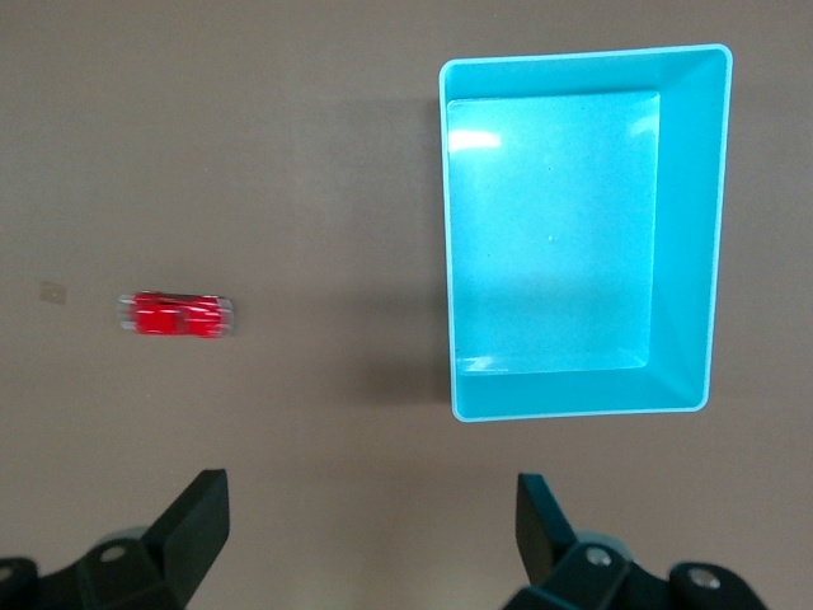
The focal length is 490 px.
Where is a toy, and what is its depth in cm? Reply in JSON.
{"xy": [175, 315], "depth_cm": 52.9}
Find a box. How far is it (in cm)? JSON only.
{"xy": [712, 228], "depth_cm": 43.2}
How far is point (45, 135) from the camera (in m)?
0.516
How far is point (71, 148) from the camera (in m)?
0.518
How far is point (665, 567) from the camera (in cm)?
60.1
